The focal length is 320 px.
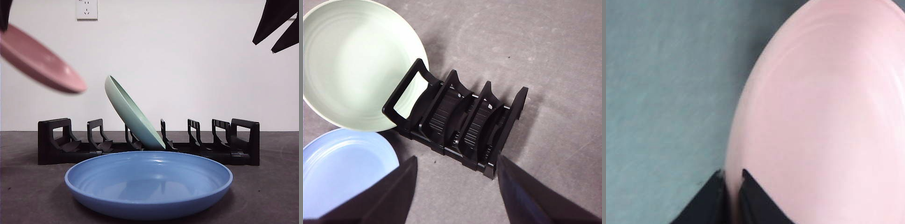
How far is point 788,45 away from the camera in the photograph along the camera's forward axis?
0.561 ft

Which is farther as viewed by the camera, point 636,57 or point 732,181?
point 636,57

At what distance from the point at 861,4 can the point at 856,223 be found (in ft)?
0.44

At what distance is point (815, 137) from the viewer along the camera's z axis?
0.19 metres

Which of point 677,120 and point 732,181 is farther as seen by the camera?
point 677,120

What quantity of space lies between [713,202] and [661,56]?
33.1 cm

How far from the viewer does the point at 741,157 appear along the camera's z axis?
12.5 centimetres

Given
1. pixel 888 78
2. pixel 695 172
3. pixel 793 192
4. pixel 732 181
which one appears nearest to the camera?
pixel 732 181

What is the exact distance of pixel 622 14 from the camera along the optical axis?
1.315ft

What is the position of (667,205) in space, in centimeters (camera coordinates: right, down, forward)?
(-10.4, 11.0, 37.1)

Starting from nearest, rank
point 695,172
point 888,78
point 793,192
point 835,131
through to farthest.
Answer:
point 793,192
point 835,131
point 888,78
point 695,172

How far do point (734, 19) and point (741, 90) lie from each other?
0.09 metres

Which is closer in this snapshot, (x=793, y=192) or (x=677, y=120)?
(x=793, y=192)

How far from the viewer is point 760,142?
0.531 ft

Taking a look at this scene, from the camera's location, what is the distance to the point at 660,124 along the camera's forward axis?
0.38 meters

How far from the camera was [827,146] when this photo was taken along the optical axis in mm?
195

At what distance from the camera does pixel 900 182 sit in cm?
23.3

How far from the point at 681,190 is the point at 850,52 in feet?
0.85

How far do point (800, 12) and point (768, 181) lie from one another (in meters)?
0.09

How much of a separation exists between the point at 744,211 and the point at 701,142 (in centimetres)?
28.8

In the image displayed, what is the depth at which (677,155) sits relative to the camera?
37.8 centimetres

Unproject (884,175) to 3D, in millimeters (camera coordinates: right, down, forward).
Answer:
(87, 43, 225)

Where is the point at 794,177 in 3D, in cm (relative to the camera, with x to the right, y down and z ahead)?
(2.1, 3.6, 17.7)
